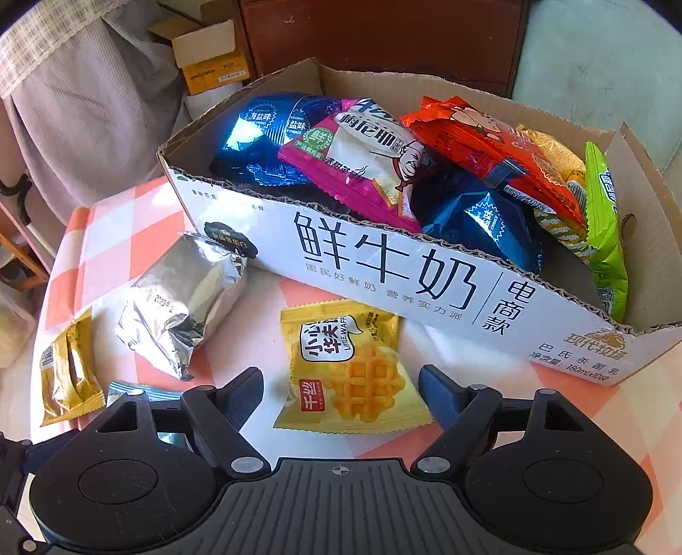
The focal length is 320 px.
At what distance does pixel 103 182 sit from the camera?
457 millimetres

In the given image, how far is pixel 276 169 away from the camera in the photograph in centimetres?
16.4

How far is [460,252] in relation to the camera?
0.11 m

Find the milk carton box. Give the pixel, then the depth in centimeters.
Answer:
(426, 278), 13.1 centimeters

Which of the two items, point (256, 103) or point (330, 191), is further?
point (256, 103)

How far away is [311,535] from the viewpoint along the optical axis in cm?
3.9

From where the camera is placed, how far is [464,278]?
12.0cm

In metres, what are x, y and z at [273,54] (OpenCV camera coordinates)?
(-0.100, -0.348, 0.357)

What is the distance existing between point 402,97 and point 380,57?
0.23m

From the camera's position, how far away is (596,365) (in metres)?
0.12

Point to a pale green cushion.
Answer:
(605, 64)

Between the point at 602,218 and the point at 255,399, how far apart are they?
0.546ft

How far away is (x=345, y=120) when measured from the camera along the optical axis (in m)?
0.13

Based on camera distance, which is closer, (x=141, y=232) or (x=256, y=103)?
(x=256, y=103)

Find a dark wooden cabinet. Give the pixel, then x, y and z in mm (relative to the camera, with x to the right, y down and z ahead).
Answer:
(383, 33), at (60, -377, 344)

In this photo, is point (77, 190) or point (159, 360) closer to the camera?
point (159, 360)

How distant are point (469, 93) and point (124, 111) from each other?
54.3 centimetres

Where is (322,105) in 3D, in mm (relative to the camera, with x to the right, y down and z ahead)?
(-11, -104, 152)

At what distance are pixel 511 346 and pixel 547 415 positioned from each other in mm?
79

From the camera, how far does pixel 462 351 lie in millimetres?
162

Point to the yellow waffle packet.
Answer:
(350, 366)
